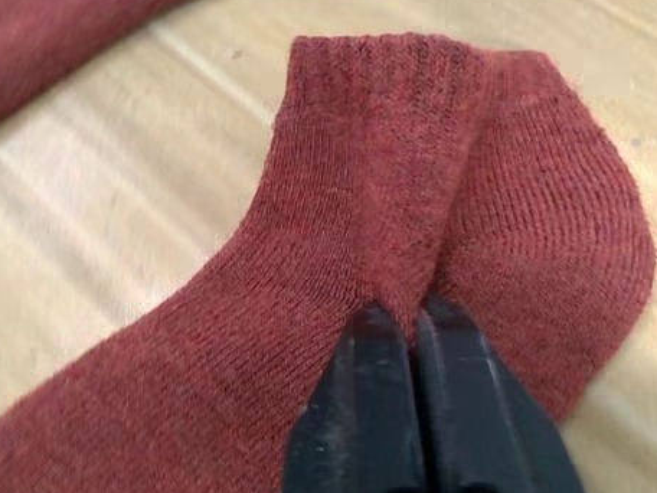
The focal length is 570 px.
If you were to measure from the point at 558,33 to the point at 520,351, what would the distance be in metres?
0.10

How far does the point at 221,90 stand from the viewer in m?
0.15

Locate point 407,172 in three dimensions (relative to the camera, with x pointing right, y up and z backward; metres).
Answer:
(0.015, 0.014, -0.108)

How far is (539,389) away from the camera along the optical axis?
0.319ft

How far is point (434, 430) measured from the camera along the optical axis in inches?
2.58

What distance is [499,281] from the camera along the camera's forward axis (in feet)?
0.33

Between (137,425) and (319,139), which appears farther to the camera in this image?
(319,139)

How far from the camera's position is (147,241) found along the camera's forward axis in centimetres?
12.9

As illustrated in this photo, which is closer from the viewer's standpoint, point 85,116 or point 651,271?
point 651,271

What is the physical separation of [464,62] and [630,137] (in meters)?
0.05

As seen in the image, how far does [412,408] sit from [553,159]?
0.07 meters

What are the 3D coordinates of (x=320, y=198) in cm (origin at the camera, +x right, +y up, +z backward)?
(-0.1, 0.9, -11.4)

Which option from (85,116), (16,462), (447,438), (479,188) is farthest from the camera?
(85,116)

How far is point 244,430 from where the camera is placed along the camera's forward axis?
92 mm

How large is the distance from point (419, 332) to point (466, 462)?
27 millimetres

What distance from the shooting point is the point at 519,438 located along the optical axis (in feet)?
0.21

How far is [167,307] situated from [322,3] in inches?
3.97

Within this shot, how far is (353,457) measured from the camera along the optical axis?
2.42 inches

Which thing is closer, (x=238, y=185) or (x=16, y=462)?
(x=16, y=462)

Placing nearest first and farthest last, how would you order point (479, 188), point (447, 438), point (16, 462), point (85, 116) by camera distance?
1. point (447, 438)
2. point (16, 462)
3. point (479, 188)
4. point (85, 116)

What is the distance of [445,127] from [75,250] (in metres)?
0.09

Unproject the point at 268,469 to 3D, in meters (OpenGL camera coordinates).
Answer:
(-0.009, -0.036, -0.090)

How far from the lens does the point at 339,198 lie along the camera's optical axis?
112 millimetres
